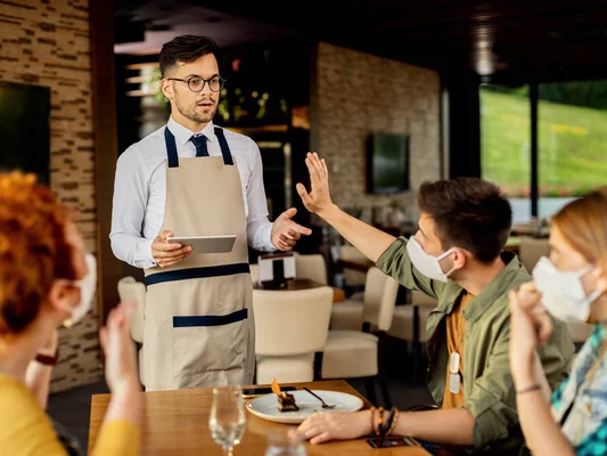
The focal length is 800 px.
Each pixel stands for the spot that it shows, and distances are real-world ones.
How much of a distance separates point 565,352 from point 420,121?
33.8 ft

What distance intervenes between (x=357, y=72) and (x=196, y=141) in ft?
25.5

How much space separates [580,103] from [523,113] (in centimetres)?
97

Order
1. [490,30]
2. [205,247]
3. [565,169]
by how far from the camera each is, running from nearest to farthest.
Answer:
1. [205,247]
2. [490,30]
3. [565,169]

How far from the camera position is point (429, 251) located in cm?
212

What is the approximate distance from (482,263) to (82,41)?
15.3ft

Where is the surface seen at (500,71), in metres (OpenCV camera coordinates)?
(3.09, -2.46, 12.54)

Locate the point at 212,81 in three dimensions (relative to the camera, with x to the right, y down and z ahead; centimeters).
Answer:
(-33, -52, 284)

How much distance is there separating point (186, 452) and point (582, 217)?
0.99 meters

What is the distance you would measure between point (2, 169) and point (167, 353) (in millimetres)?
2957

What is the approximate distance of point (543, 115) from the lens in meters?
13.3

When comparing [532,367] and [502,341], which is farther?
[502,341]

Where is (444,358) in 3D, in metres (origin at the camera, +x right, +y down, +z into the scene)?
(0.41, 0.38, 2.34)

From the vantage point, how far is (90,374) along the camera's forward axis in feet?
19.8

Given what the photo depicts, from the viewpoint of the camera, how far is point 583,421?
1.58 metres

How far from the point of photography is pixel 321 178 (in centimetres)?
265

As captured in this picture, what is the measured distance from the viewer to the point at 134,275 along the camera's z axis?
785cm

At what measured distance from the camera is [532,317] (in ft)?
5.26

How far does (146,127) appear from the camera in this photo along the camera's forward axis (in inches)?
401

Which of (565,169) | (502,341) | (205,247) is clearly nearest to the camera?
(502,341)

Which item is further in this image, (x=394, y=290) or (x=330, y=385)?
(x=394, y=290)

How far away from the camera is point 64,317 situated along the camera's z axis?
4.48ft

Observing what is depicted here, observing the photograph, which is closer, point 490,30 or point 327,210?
point 327,210
